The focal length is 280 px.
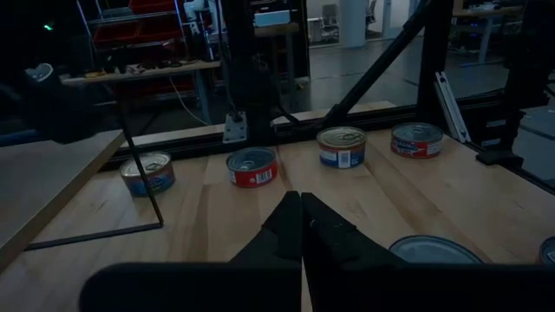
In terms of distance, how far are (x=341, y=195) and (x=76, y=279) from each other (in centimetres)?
34.5

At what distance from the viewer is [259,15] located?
7.757 ft

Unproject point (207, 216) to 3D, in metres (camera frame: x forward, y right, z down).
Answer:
(0.397, -0.101, 0.081)

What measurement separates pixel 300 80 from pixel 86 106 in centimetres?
358.5

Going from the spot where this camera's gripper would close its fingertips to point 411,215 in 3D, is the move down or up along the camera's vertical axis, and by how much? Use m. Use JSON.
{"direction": "down", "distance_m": 0.053}

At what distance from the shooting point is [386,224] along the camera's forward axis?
0.345m

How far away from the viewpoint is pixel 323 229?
0.074m

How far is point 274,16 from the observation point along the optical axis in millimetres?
2364

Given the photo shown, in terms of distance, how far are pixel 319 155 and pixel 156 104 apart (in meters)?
3.374

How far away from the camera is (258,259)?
0.058 m

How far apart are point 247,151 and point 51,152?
0.276m

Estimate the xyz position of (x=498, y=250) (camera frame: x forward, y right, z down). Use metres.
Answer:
(0.292, 0.230, 0.097)

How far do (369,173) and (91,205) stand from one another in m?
0.454

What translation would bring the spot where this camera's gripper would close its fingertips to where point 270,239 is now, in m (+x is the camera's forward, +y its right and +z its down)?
(-0.042, -0.012, 0.000)

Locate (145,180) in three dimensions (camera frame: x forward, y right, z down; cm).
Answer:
(35.5, -17.0, 2.8)

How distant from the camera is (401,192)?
0.398 meters

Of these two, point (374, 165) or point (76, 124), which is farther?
point (374, 165)

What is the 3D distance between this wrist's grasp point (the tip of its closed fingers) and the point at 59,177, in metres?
0.229

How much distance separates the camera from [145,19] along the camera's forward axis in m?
3.121

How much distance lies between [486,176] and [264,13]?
2354 mm

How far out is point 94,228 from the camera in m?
0.399

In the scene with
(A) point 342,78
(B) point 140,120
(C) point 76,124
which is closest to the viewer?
(C) point 76,124

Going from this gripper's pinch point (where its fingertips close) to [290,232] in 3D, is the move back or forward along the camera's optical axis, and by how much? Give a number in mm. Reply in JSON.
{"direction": "back", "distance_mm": 38}

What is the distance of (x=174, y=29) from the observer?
3.031 m

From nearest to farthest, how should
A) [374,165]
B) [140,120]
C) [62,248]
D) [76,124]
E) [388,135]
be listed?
[76,124] < [62,248] < [374,165] < [388,135] < [140,120]

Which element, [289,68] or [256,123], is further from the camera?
[289,68]
